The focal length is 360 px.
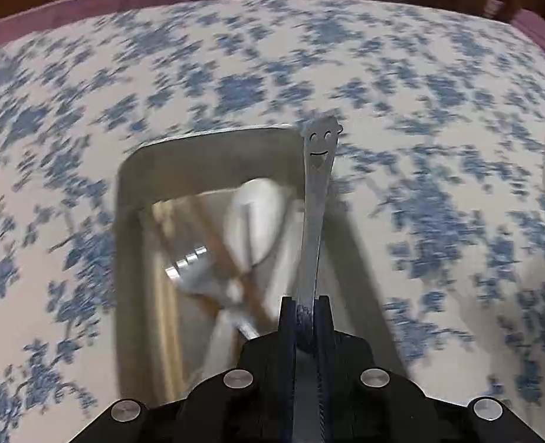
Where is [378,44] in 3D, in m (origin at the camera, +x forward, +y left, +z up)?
(0.415, -0.134, 0.230)

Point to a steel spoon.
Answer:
(315,206)

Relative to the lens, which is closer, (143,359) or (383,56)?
(143,359)

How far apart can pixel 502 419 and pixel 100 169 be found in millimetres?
299

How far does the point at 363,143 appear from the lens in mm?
297

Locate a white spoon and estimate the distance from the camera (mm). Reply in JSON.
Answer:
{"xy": [250, 212], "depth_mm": 232}

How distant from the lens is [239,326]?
18.3cm

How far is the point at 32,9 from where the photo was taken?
0.82 m

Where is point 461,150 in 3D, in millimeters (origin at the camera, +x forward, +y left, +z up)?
(300, -175, 66)

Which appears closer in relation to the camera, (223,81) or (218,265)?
(218,265)

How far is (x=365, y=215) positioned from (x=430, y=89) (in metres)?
0.21

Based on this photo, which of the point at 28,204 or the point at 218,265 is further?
the point at 28,204

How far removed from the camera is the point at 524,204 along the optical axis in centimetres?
26.5

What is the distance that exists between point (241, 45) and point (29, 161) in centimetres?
26.9

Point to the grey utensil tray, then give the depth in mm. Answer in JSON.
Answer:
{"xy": [130, 241], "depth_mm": 198}

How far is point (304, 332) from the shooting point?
11.7cm

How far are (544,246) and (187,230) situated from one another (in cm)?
28.1

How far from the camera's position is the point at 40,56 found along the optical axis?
0.40 m

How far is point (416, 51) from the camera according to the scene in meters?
0.41

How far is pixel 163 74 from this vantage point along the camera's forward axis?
355 mm

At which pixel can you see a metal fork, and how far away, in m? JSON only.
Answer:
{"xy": [194, 271], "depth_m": 0.203}
